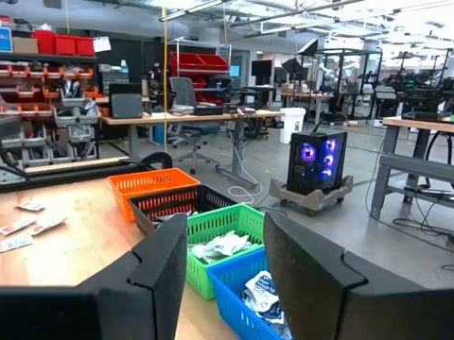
Input: Please find the distance between the bins at x=217, y=247 and the gripper's fingertips. (in cm) Answer in JSON.
Output: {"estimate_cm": 30.0}
